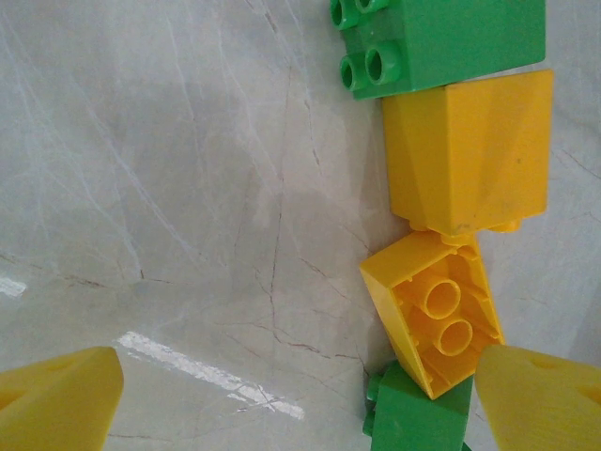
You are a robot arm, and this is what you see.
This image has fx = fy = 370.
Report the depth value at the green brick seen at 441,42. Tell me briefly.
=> 3.2 inches or so.
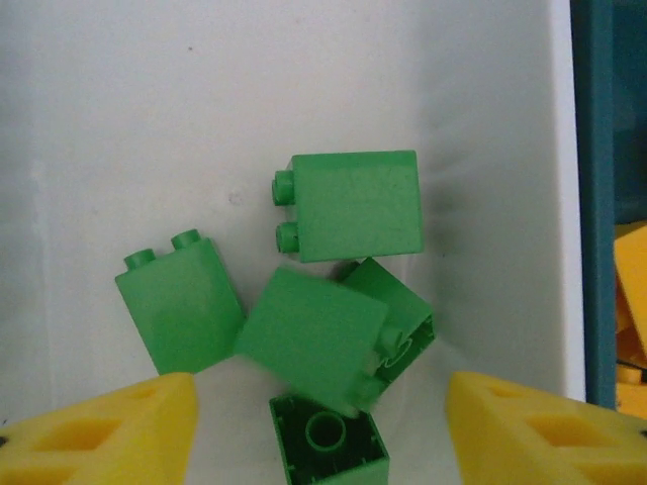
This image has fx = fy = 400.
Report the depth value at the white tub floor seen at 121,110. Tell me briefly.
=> 5.3 inches or so.
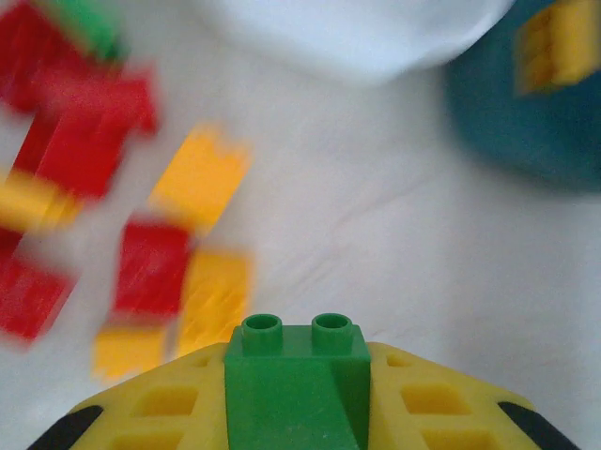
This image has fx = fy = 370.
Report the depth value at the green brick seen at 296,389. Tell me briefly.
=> 2.8 inches or so.
